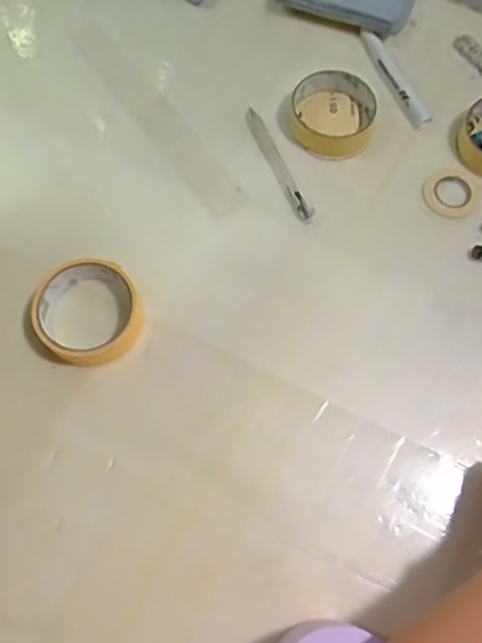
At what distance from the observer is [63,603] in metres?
0.45

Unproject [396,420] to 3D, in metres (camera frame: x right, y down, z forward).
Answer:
(0.132, 0.084, 0.509)

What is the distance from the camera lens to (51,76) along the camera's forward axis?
2.164 feet

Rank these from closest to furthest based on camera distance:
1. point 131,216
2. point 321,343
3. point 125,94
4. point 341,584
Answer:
point 341,584, point 321,343, point 131,216, point 125,94

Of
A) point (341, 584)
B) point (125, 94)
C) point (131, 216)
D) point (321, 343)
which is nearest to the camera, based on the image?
point (341, 584)

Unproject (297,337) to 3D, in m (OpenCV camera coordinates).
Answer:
(0.048, 0.015, 0.520)

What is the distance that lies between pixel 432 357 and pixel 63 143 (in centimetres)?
40.3

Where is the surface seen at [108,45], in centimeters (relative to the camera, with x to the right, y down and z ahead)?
(-13.5, -28.1, 67.1)

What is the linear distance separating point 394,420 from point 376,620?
160mm

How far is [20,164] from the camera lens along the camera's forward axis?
0.61 metres

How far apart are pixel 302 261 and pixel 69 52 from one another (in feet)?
1.11

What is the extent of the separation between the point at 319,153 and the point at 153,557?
39.0 cm

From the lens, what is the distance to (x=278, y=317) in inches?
20.61

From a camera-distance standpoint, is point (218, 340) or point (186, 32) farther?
point (186, 32)

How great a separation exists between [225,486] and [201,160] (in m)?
0.31

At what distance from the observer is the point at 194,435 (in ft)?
1.64

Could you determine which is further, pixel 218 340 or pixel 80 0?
pixel 80 0

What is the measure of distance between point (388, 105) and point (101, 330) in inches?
13.91

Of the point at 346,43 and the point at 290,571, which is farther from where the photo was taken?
the point at 346,43

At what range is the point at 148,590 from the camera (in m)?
0.46

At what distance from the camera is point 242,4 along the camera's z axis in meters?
0.68

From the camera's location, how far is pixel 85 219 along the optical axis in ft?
1.89

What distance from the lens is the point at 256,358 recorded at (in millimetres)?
520
